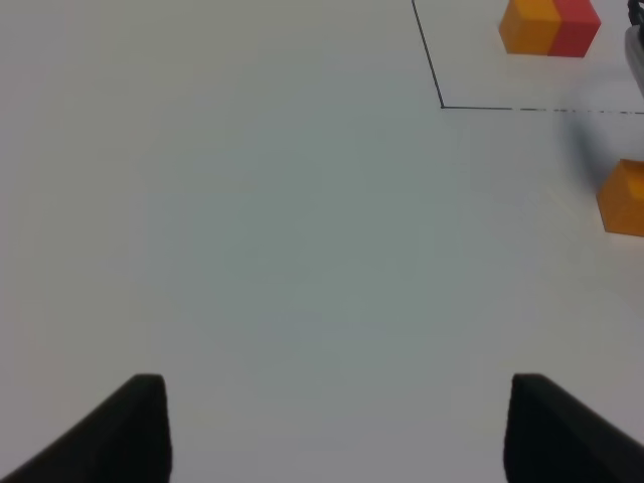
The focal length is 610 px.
[INFO] end effector lateral offset to the orange cube at [624, 198] (cm; positive means right): +22
